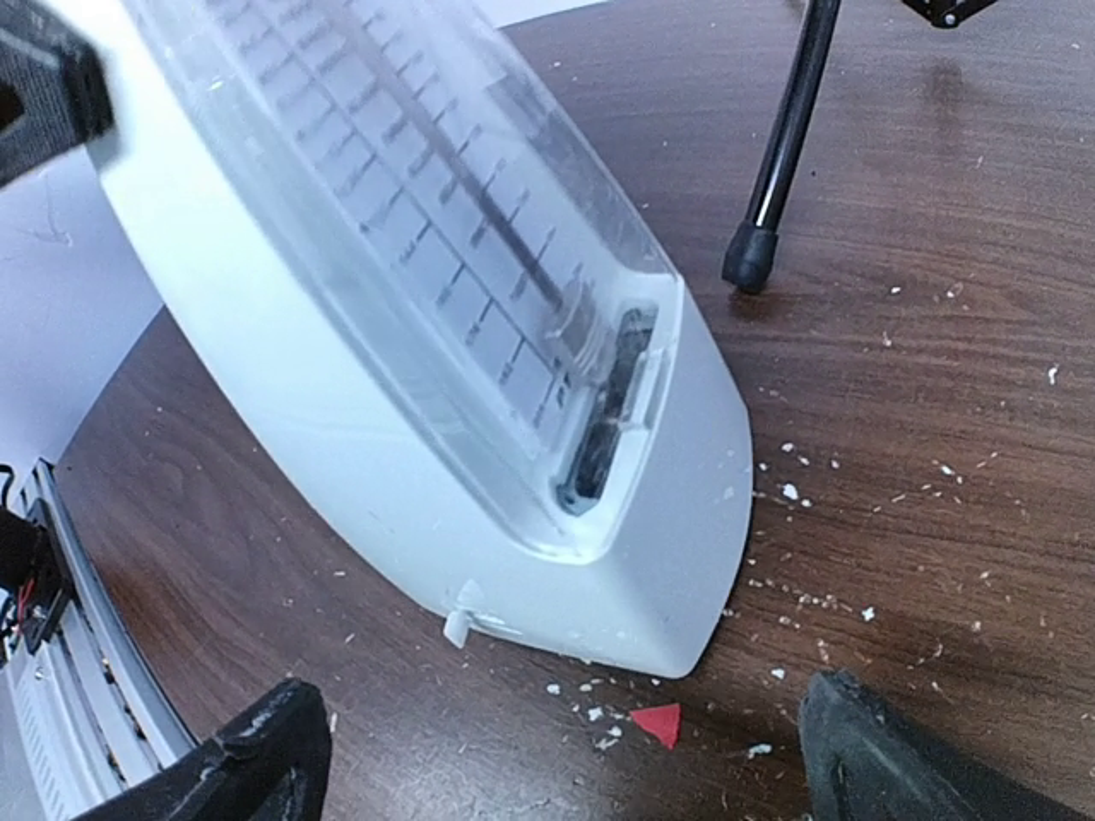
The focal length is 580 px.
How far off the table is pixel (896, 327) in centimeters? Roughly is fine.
0 cm
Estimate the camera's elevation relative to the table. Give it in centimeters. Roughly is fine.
16 cm
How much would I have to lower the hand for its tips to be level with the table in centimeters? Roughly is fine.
6 cm
